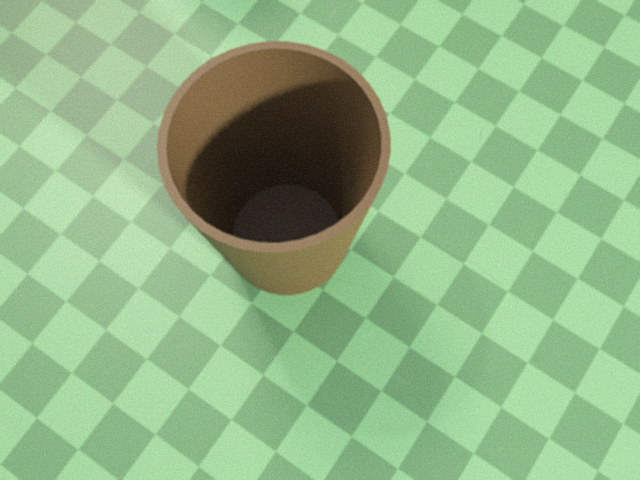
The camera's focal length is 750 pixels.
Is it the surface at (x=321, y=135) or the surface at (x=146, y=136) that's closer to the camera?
The surface at (x=321, y=135).

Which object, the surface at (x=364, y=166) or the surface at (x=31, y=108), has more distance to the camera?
The surface at (x=31, y=108).

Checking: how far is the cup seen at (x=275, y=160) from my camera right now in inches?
Roughly 12.3 in.

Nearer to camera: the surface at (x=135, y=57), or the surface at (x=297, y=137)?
The surface at (x=297, y=137).

